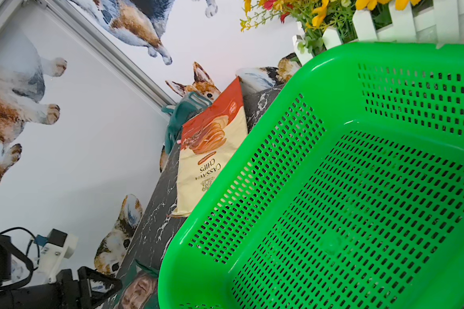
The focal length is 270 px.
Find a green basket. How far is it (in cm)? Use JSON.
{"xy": [411, 150], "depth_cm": 31.4}
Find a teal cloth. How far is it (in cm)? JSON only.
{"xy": [192, 103], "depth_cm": 74.7}
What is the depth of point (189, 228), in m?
0.37
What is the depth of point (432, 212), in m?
0.27
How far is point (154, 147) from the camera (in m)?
0.79
